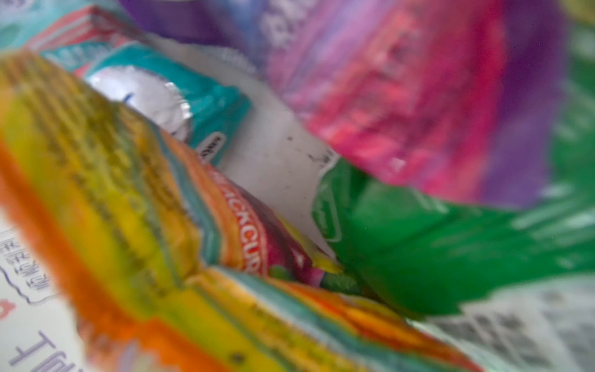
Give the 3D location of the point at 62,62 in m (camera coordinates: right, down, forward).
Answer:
(-0.077, -0.043, 0.070)

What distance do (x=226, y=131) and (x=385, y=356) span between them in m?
0.097

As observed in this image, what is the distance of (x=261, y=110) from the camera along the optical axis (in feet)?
0.343

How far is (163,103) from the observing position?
0.082 metres

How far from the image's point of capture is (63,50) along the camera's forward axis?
7.1 cm

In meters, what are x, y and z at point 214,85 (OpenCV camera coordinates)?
(-0.033, -0.046, 0.090)

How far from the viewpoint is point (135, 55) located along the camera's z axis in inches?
3.16

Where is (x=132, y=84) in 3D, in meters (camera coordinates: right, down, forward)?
(-0.059, -0.039, 0.077)

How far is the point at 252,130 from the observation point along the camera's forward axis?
4.29 inches

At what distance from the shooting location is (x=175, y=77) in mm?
83

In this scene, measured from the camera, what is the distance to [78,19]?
0.253ft

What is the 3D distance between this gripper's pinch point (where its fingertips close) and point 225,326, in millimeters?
60

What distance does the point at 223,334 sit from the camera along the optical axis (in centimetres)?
4.1

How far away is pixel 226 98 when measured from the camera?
9.1 cm

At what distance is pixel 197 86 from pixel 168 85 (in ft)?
0.034

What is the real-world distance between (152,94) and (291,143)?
0.060 metres

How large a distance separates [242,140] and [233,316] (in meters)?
0.087

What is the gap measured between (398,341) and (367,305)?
10mm

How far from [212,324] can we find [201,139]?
75 millimetres
